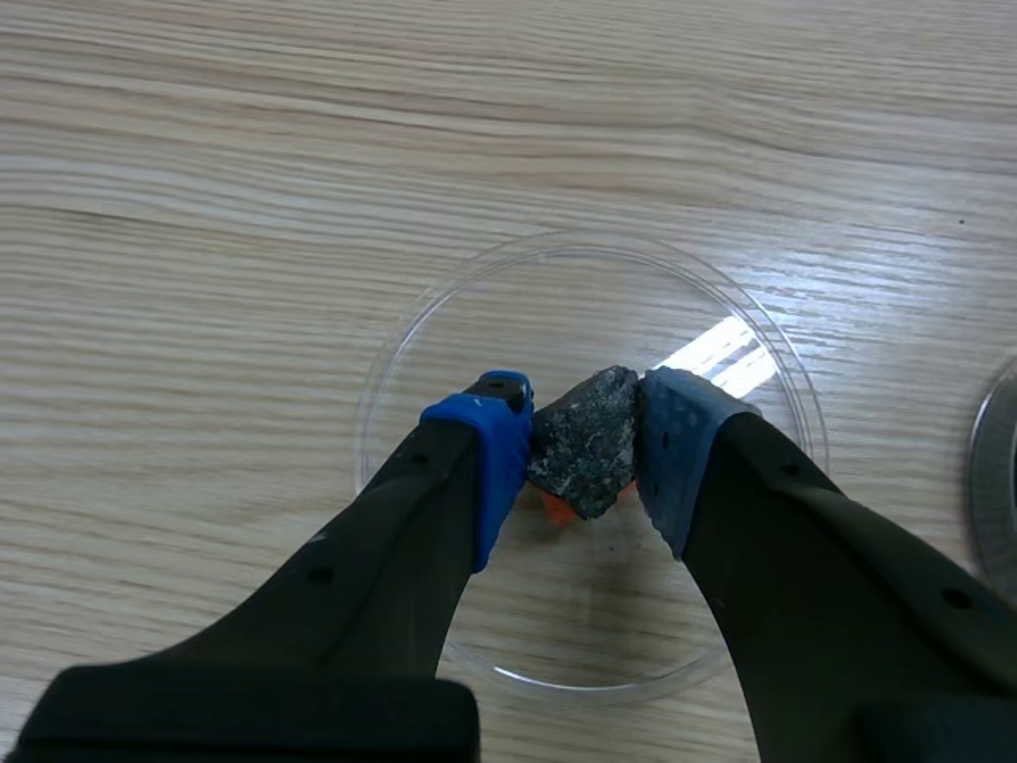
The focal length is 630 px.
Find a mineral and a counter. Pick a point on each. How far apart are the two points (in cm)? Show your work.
Mineral: pixel (583, 450), depth ≈ 13.6 cm
Counter: pixel (193, 191), depth ≈ 15.0 cm
Gap in the image plane ≈ 11.1 cm
Depth gap = 15.0 − 13.6 = 1.4 cm
Distance = √(gap in the image plane² + depth gap²) = √(11.1² + 1.4²) = 11.2 cm
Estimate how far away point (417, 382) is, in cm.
13.8
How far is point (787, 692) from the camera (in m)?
0.093
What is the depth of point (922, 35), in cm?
15.7
